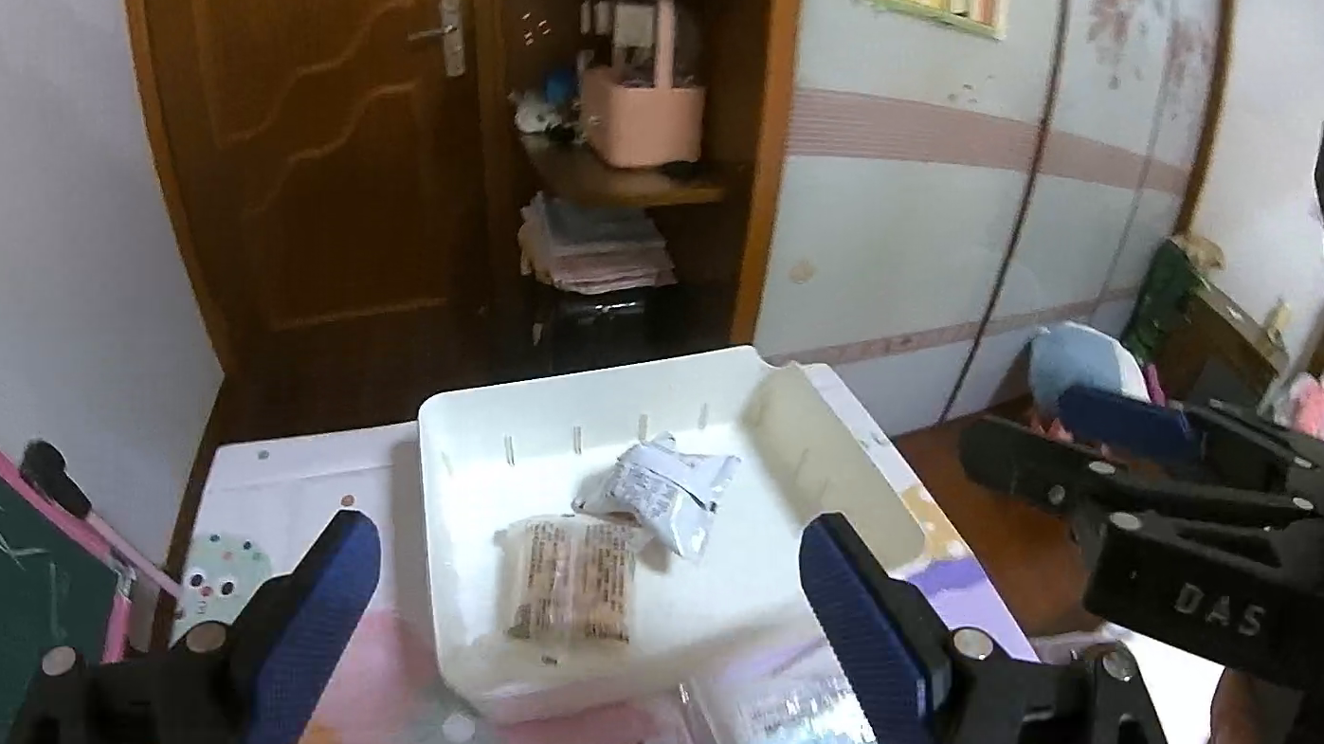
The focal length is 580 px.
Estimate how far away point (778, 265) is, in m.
0.986
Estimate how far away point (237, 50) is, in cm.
104.6
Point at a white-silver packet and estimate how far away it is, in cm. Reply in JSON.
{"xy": [661, 493], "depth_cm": 41.2}
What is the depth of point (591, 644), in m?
0.340
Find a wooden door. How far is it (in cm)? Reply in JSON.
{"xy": [299, 51], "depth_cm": 109.7}
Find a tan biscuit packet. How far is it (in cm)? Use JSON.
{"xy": [571, 577], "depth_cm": 36.4}
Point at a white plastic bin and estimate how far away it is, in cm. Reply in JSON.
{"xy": [433, 422], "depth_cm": 43.9}
